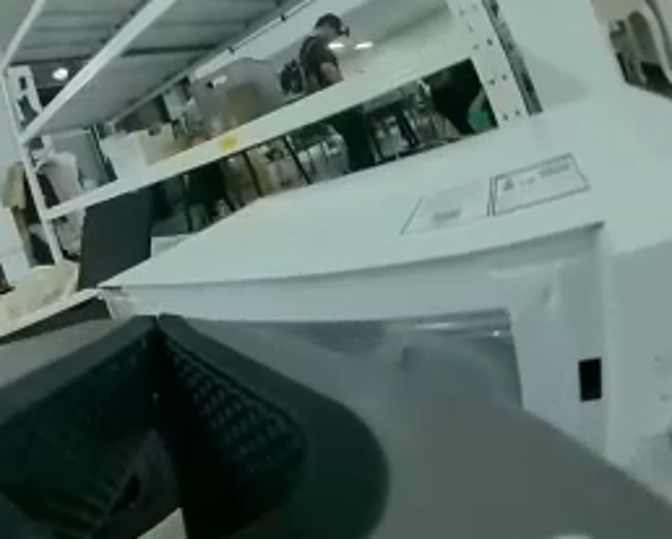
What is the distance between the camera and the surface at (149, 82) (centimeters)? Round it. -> About 142 cm.
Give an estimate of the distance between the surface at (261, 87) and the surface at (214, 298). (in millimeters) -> About 1139 mm.
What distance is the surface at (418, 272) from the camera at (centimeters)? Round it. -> About 19 cm.
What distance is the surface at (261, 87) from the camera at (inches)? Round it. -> About 47 in.
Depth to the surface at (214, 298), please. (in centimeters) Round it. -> About 25 cm.
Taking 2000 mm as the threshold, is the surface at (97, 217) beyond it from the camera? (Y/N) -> N.
